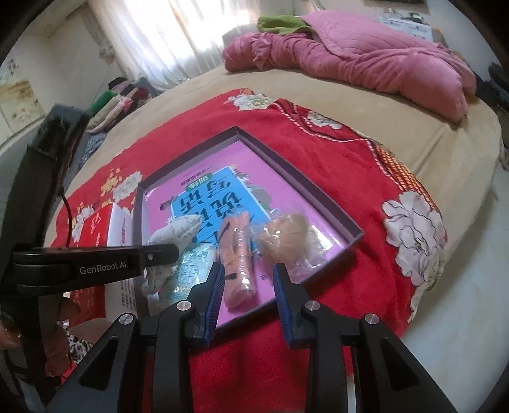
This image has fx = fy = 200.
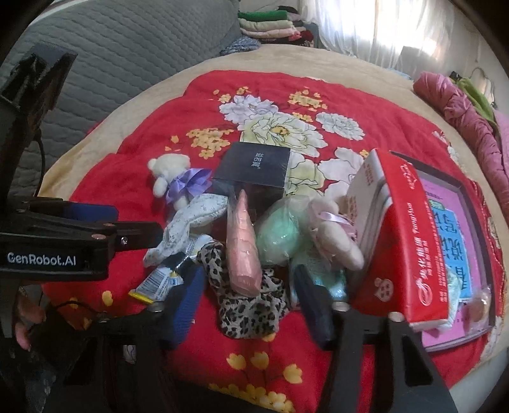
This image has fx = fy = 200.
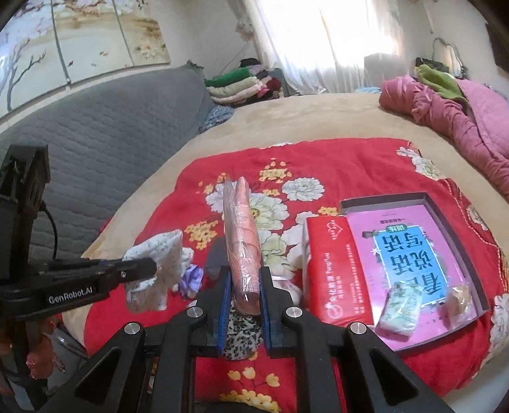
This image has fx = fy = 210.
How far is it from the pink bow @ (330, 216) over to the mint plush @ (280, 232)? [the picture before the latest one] 1.7 inches
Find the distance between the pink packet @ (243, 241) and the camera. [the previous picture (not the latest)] 5.8 inches
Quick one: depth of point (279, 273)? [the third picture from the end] 4.1 inches
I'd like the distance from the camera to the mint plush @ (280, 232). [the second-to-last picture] 6.4 inches
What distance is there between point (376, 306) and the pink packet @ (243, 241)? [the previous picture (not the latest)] 4.4 inches
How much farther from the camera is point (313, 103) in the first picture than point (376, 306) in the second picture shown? 10.9 inches
